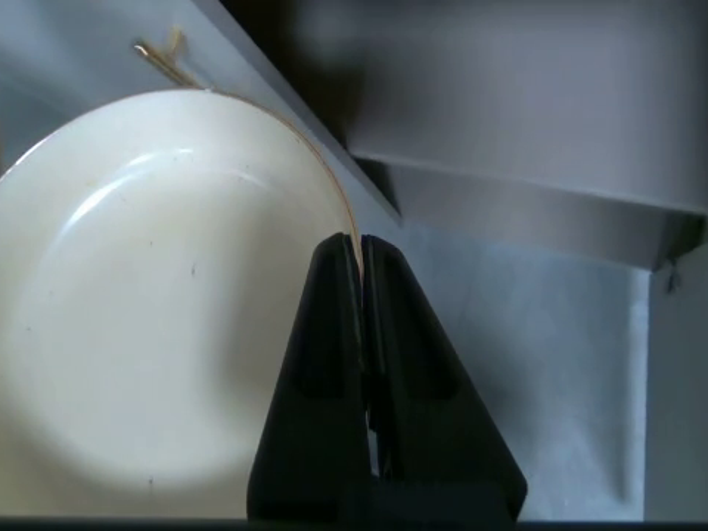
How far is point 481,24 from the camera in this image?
548 millimetres

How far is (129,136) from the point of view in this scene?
171 millimetres

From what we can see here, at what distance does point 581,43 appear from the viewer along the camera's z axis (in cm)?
51.6

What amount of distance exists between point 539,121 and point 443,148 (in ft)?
0.33

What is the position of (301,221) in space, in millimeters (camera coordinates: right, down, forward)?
(-17, -14, 158)

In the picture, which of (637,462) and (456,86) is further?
(637,462)

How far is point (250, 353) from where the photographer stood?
0.16m

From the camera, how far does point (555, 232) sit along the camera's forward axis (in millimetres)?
754

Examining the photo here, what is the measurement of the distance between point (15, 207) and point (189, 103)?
0.251 ft

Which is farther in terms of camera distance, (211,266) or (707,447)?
(707,447)

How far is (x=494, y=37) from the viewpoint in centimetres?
54.4

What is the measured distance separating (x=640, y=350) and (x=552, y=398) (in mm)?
153

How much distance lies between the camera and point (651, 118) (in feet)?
1.59

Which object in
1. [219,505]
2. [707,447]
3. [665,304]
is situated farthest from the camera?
[665,304]

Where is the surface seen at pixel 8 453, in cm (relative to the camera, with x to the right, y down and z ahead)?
(-11.4, 6.2, 15.1)

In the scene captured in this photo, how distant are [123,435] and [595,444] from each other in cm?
81.0

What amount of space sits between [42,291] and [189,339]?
0.204 ft

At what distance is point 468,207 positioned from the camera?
0.80 meters

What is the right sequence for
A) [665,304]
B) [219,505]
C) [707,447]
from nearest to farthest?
[219,505] < [707,447] < [665,304]

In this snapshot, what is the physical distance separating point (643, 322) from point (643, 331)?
1.4cm

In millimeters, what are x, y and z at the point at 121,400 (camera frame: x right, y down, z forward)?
(-80, 47, 161)

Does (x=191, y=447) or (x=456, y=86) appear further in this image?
(x=456, y=86)

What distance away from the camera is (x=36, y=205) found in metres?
0.17
